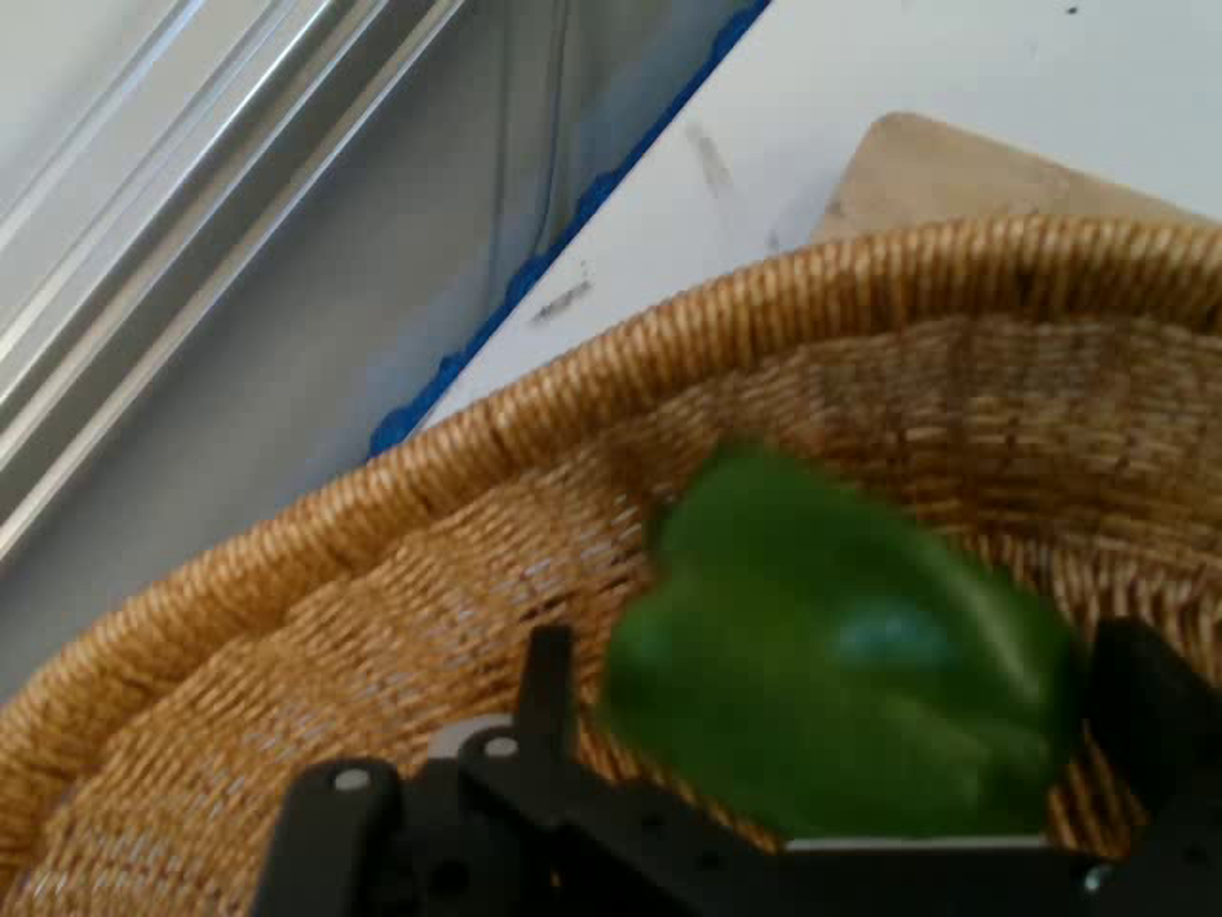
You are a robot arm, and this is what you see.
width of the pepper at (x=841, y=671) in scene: 72 mm
